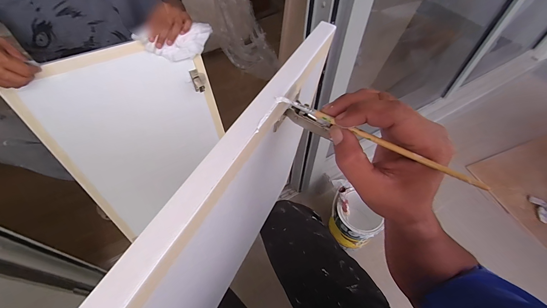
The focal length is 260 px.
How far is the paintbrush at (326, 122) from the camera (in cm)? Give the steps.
Opposite edges: (277, 99), (487, 190)
Real size parallel to the image plane: about 18.7 cm
Size in pixels = sqrt((487 - 277)^2 + (190 - 99)^2) = 229 px
Distance from the camera = focal length * real size / size in pixels = 260 * 18.7 / 229 = 21.2 cm
